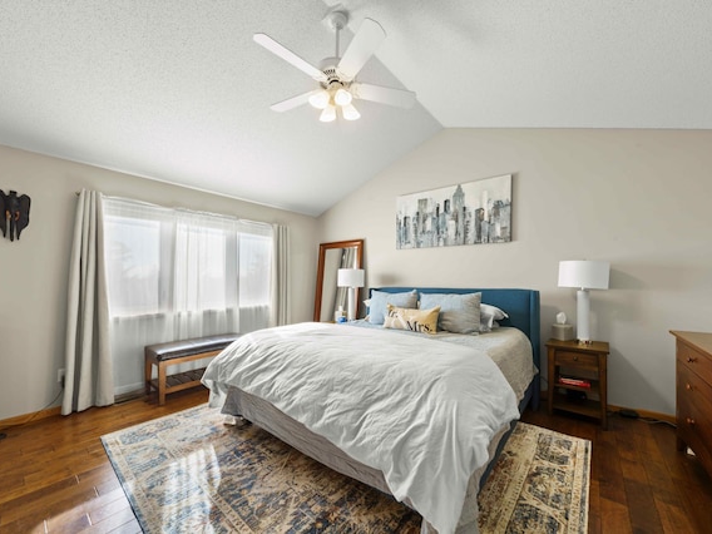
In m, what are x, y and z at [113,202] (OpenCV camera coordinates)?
(-2.37, -0.63, 3.16)

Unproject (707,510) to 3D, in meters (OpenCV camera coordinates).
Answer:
(1.79, 1.24, 1.45)

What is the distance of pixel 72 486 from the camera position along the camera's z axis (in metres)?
1.84

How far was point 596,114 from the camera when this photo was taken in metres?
2.45

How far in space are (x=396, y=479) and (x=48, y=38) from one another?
3090 millimetres

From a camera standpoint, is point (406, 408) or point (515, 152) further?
point (515, 152)

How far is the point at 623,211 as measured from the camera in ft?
8.35

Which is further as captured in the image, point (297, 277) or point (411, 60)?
point (297, 277)

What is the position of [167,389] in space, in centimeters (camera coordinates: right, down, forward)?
(-182, 119, 310)

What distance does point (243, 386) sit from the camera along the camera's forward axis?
6.81 feet

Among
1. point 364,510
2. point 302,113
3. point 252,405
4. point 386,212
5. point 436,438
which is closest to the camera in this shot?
point 436,438

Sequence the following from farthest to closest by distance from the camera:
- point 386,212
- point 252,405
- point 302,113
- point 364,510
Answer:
1. point 386,212
2. point 302,113
3. point 252,405
4. point 364,510

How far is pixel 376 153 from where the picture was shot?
381 cm

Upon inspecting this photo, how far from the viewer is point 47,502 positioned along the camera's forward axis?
1.73 meters

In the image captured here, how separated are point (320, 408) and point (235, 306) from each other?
9.35ft

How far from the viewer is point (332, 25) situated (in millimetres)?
2124

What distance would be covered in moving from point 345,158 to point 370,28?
2254 millimetres

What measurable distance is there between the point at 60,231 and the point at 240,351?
7.00ft

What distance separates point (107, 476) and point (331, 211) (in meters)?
3.86

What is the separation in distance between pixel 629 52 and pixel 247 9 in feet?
7.61

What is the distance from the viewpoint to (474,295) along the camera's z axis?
9.33ft

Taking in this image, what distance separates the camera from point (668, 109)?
212 cm

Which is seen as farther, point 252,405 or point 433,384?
point 252,405
